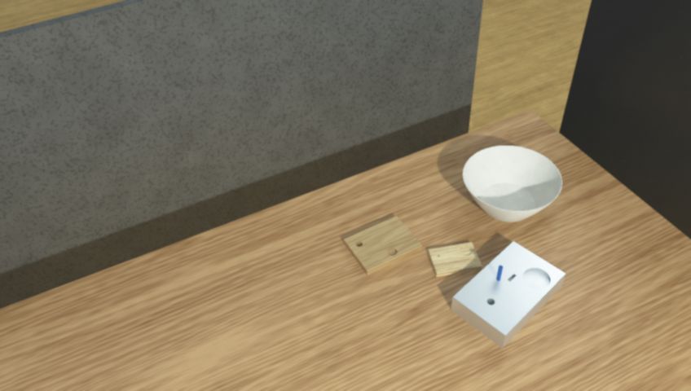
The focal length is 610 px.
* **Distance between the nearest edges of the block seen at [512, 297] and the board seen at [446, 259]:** 1.7 cm
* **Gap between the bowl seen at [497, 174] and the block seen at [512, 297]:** 4.9 cm
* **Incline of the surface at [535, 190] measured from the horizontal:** 57 deg
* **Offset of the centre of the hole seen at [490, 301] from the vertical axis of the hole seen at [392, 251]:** 19.7 cm
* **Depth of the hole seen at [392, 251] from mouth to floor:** 0.5 cm
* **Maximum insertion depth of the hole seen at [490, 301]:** 1.4 cm
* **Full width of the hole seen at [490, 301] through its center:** 1.3 cm
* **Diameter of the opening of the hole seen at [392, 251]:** 1.8 cm
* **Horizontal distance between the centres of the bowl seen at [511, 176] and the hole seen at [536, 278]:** 20.8 cm
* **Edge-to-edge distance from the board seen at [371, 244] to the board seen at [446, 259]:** 1.3 cm
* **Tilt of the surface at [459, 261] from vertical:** 90 deg
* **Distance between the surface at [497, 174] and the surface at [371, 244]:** 30.0 cm
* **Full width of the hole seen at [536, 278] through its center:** 4.4 cm
